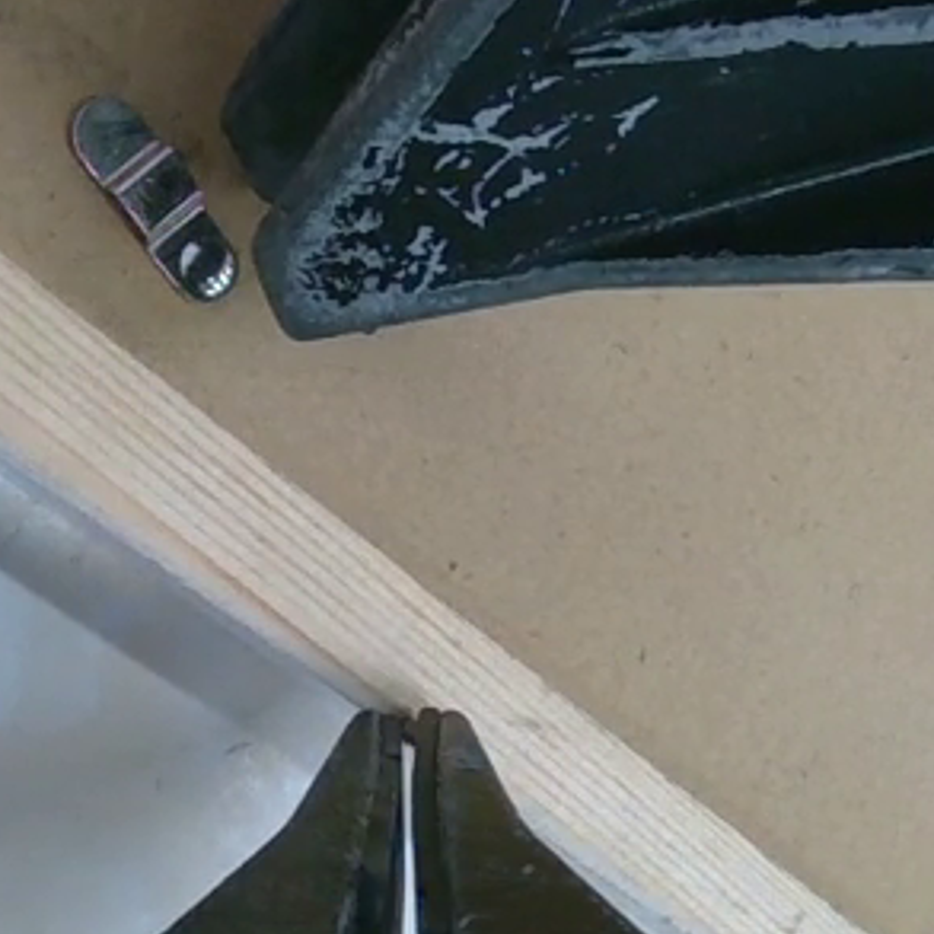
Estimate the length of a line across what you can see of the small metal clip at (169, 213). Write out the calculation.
Real size ≈ 2.3 cm
Opposite edges: (86, 101), (227, 290)
Size in pixels = sqrt((227 - 86)^2 + (290 - 101)^2) = 236 px
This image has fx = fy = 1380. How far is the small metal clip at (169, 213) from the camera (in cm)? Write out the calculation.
Distance from the camera = focal length * real size / size in pixels = 1380 * 2.3 / 236 = 13.4 cm
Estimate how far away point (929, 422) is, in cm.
19.9
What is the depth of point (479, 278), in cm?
12.3
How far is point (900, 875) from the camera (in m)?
0.21
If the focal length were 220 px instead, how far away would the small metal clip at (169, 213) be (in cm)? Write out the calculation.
Distance from the camera = focal length * real size / size in pixels = 220 * 2.3 / 236 = 2.1 cm
